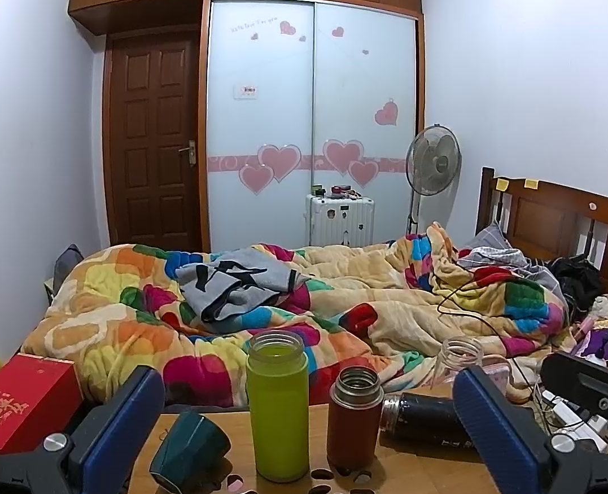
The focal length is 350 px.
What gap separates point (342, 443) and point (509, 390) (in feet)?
1.89

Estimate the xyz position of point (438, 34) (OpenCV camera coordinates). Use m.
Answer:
(0.933, -1.521, 1.994)

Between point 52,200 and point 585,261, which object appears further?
point 52,200

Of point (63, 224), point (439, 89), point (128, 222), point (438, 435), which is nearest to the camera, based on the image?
point (438, 435)

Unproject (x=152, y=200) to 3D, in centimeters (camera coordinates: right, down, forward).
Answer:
(-127.7, -41.0, 273.1)

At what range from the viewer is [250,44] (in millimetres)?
2025

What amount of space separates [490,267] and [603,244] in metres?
0.65

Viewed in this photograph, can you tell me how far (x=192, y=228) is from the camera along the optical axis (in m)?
2.85

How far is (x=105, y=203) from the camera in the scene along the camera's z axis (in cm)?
262.7

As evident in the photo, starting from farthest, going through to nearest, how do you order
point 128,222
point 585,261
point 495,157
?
point 128,222 → point 495,157 → point 585,261

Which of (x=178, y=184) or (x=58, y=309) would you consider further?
(x=178, y=184)

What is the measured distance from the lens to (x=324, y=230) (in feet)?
6.49

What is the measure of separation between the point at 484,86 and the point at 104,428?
2.16 metres

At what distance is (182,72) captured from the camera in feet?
8.15

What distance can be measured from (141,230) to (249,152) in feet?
4.15

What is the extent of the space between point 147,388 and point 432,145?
205.0 cm

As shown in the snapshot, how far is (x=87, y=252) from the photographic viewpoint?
7.786 feet

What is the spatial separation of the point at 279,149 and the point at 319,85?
20.67 inches

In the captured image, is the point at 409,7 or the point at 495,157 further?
the point at 409,7

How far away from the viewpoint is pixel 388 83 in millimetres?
2251

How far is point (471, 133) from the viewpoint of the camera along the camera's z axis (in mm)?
1855

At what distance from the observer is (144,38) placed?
7.625 ft

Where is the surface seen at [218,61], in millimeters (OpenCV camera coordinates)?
(-566, -1233, 2021)
